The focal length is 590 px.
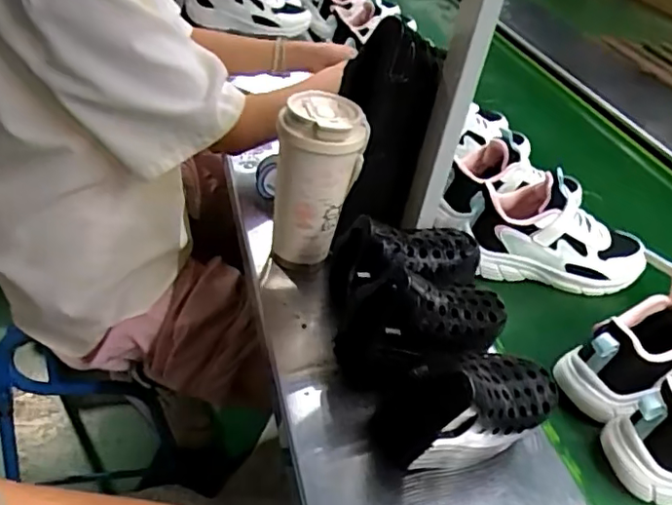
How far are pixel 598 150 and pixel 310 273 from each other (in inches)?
33.55

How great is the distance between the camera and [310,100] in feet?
1.908

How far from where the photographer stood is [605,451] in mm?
554

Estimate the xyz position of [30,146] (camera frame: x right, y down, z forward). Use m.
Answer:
(-0.362, -0.125, 0.696)

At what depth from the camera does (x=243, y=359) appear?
829 millimetres

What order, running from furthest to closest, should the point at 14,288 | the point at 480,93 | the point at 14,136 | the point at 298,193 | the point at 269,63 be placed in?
1. the point at 480,93
2. the point at 269,63
3. the point at 14,288
4. the point at 14,136
5. the point at 298,193

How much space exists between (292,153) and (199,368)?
1.328 ft

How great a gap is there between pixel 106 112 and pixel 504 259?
502mm

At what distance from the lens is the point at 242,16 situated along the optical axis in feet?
3.903

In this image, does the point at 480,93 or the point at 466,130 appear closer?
the point at 466,130

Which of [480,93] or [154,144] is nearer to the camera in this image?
[154,144]

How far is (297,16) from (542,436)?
40.60 inches

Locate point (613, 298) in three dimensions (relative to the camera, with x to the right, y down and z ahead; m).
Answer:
(0.352, 0.059, 0.745)

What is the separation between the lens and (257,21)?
121.2 centimetres

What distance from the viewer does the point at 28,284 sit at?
2.564 ft

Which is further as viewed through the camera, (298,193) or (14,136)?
(14,136)

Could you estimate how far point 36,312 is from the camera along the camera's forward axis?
31.63 inches

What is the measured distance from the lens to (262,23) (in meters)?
1.214

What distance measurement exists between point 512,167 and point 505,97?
1.467ft

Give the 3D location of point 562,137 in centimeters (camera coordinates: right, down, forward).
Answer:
(47.8, -24.2, 123.9)

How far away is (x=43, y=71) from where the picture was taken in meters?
0.638

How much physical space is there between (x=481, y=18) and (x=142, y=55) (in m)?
0.362

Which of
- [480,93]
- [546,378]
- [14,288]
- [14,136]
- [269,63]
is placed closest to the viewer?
[546,378]
